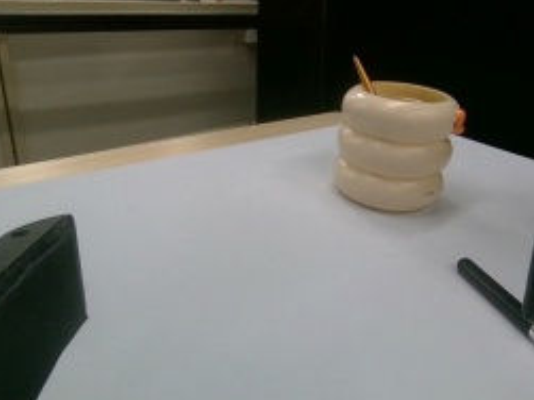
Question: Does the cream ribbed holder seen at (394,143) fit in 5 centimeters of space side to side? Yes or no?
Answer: no

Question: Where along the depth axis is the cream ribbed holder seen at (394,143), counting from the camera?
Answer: 0.384 meters

